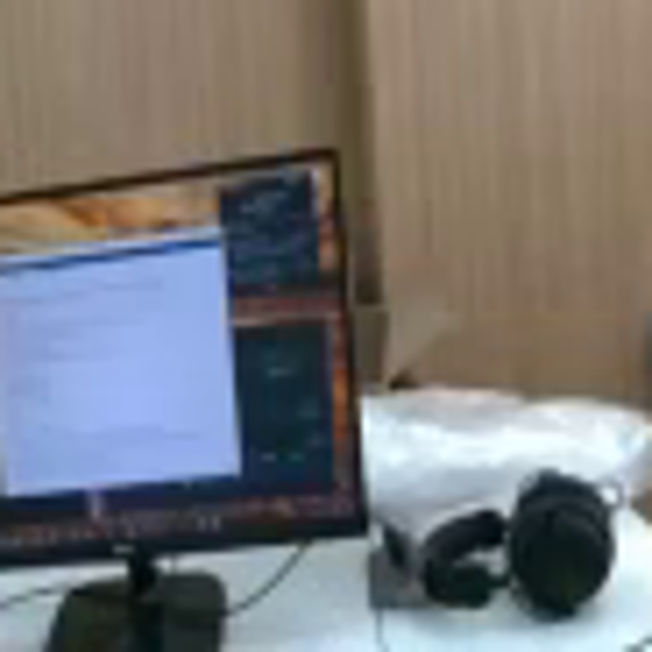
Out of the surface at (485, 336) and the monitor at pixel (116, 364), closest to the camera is the monitor at pixel (116, 364).
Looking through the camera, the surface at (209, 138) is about 2.426 m away.
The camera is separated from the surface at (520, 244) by 2.611 m.
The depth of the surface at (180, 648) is 1.063 m.
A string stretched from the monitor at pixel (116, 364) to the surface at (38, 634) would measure 0.261 m.
